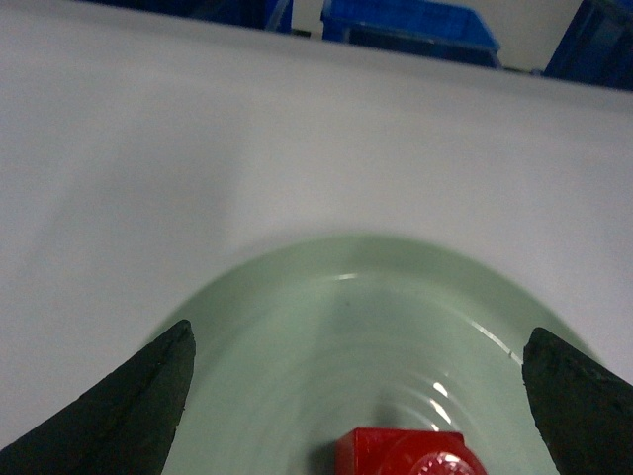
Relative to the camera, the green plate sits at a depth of 15.3 cm.
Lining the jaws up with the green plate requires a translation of 0.8 cm to the left and 3.7 cm down.
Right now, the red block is 4.1 cm from the gripper tips.
